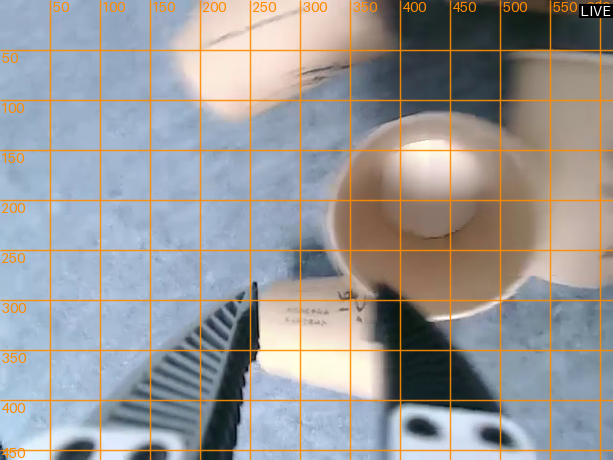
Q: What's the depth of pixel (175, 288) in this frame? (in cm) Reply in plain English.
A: The distance from the camera to pixel (175, 288) is 25.8 centimeters.
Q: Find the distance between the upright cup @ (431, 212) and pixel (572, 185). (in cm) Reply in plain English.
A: Straight-line distance, the upright cup @ (431, 212) to pixel (572, 185): 6.3 centimeters.
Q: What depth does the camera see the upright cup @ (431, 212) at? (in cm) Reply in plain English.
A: The z-distance from the camera to the upright cup @ (431, 212) is 21.1 centimeters.
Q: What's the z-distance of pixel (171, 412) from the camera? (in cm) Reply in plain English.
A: Pixel (171, 412) sits 8.2 centimeters from the camera.
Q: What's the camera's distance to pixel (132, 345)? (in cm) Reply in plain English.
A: Along the camera's viewing axis, pixel (132, 345) is 27.1 centimeters out.
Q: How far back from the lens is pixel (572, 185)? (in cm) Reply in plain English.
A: Relative to the camera, pixel (572, 185) sits at a depth of 16.1 centimeters.
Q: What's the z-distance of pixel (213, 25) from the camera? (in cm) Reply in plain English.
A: Pixel (213, 25) has a depth from the camera of 17.5 centimeters.
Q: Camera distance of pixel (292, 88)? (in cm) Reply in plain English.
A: The range from the camera to pixel (292, 88) is 18.6 centimeters.
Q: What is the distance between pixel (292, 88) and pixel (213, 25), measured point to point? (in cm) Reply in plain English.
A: The segment joining pixel (292, 88) and pixel (213, 25) has a length of 4.0 centimeters.
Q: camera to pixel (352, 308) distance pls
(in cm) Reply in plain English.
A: Relative to the camera, pixel (352, 308) sits at a depth of 19.0 centimeters.
